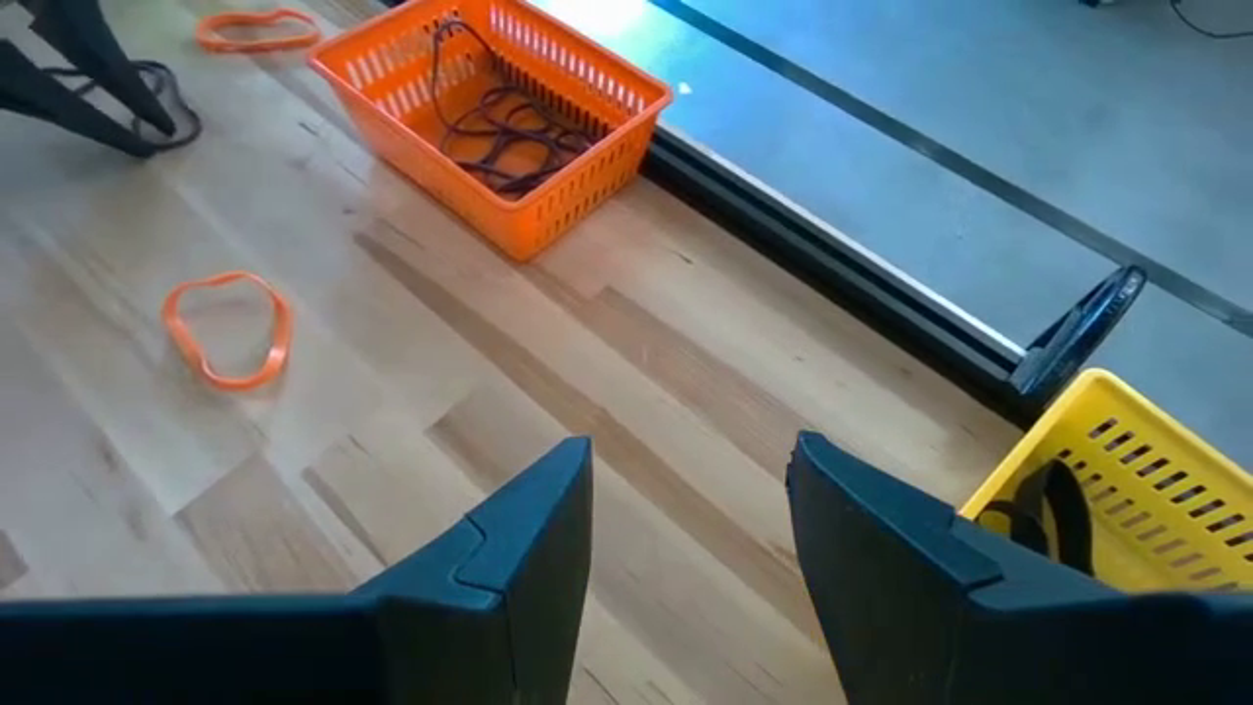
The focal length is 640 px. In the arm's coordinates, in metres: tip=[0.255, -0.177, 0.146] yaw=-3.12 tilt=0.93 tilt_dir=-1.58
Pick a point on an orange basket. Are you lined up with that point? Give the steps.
Orange basket: pixel (513, 108)
Where the gripper would land if lowered vertically: (647, 622)
Error right in the image ≈ -0.078 m
Error up in the image ≈ 0.276 m
Image right, in the arm's axes = (cos(yaw), sin(yaw)) = (cos(-3.12), sin(-3.12)) = (-1.000, -0.022)
Image up, in the arm's axes = (-sin(yaw), cos(yaw)) = (0.022, -1.000)
Move = error right · image right + error up · image up = -0.078 · (-1.000, -0.022) + 0.276 · (0.022, -1.000) = (0.084, -0.274) m
Target = tip + move = (0.255, -0.177) + (0.084, -0.274) = (0.339, -0.451) m
Distance to move = √(0.084² + (-0.274)²) = 0.287 m
Lined up (within 0.02 m)? 0.287 ≥ 0.02, so no
